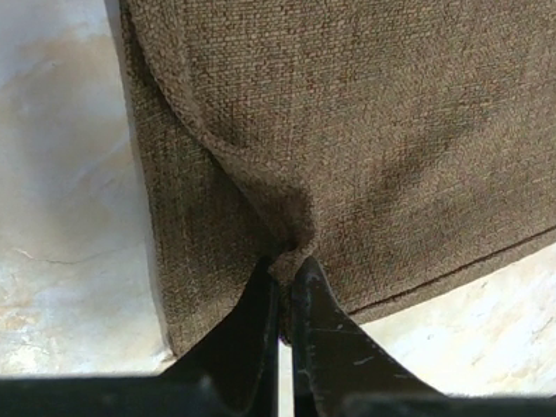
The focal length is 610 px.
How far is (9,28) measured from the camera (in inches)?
3.67

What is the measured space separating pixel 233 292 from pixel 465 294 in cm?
11.0

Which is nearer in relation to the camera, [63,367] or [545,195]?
[63,367]

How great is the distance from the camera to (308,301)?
4.37 inches

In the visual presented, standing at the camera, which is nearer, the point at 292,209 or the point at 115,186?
the point at 115,186

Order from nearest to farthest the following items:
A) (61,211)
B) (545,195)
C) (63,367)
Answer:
(61,211) < (63,367) < (545,195)

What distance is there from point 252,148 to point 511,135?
8.9 cm

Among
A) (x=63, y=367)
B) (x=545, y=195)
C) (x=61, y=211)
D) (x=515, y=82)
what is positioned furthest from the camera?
(x=545, y=195)

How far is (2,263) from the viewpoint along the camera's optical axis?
117mm

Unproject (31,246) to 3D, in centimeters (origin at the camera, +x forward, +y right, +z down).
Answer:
(11.8, -4.8, 0.7)

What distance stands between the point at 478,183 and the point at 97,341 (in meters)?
0.117

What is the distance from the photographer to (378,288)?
18.4 centimetres

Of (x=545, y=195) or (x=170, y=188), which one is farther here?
(x=545, y=195)

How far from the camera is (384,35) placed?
13.3 cm

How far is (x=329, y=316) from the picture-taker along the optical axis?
0.103m

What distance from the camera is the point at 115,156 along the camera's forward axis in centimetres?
11.6

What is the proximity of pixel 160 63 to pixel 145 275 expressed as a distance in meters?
0.052

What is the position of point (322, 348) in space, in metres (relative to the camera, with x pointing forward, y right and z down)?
(0.090, 0.007, 0.021)

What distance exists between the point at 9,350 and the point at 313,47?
0.297 ft

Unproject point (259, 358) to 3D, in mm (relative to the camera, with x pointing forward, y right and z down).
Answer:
(86, -3, 21)

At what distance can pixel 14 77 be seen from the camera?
0.322 feet

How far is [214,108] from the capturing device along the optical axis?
0.396 feet

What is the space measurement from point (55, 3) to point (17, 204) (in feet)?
0.123
